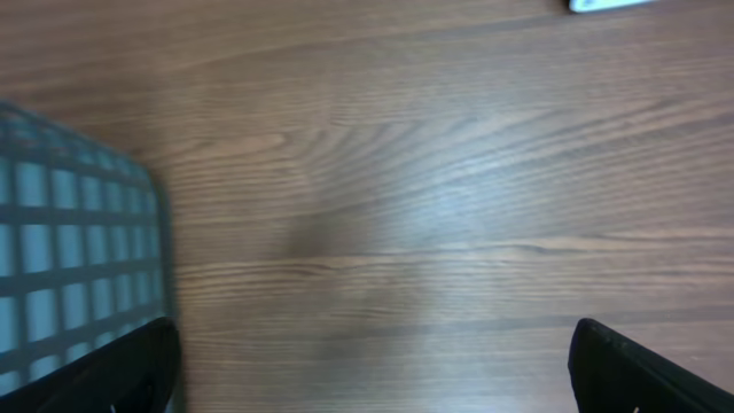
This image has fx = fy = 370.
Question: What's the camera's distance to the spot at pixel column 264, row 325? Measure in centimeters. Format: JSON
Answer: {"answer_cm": 36.0}

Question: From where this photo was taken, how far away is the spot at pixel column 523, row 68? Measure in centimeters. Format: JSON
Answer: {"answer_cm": 35.5}

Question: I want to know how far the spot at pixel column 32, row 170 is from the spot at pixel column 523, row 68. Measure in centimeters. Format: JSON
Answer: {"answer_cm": 38.5}

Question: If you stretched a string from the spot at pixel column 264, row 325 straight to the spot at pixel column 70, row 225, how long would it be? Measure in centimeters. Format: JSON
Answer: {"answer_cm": 18.7}

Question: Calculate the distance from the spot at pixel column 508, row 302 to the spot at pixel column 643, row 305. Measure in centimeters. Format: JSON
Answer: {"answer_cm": 12.1}

